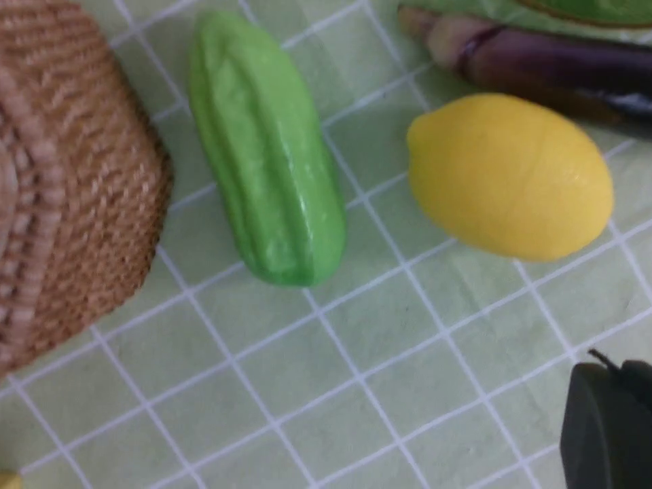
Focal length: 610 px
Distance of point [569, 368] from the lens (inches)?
~11.4 in.
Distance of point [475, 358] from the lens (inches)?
~11.4 in.
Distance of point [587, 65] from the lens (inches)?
~9.3 in.
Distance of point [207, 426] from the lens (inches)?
~11.6 in.
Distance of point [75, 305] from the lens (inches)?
~8.2 in.
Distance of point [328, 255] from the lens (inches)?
~9.8 in.
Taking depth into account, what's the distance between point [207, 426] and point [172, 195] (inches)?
~4.3 in.
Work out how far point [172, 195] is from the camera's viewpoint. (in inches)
~11.3 in.
